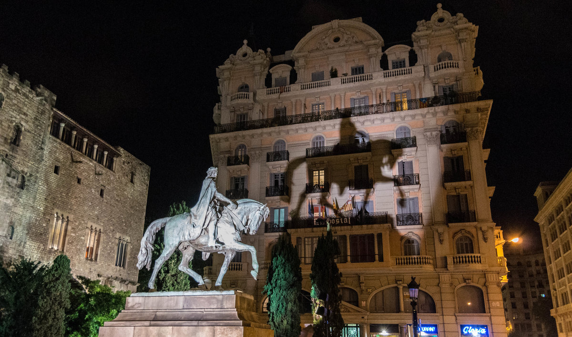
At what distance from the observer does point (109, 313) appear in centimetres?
2852

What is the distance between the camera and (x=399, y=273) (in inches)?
1303

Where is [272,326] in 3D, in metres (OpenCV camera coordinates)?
(-0.66, 7.63, 22.78)

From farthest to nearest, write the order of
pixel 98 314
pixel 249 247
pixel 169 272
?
1. pixel 98 314
2. pixel 169 272
3. pixel 249 247

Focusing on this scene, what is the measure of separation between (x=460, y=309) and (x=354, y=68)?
20.8 meters

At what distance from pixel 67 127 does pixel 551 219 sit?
57713 mm

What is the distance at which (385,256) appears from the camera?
3319 centimetres

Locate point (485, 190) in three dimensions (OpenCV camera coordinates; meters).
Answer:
(14.31, 1.58, 33.88)

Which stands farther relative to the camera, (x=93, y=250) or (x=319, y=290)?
(x=93, y=250)

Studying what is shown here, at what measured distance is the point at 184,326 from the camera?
467 inches

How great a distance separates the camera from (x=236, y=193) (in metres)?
38.4

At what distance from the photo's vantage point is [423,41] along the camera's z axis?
38.5 metres

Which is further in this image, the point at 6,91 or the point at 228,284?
the point at 228,284

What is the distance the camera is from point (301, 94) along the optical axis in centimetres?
4028

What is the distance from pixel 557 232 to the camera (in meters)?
57.2

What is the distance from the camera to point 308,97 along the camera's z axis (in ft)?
132

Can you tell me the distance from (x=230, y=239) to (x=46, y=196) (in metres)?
23.8

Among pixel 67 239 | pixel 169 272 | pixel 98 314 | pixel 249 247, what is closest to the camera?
pixel 249 247

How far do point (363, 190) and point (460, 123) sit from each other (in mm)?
8957

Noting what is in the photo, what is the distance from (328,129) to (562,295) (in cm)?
3905

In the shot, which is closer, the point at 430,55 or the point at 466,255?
the point at 466,255

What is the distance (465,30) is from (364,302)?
75.0 feet

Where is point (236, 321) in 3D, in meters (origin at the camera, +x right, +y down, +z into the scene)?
(-1.23, 3.79, 11.65)
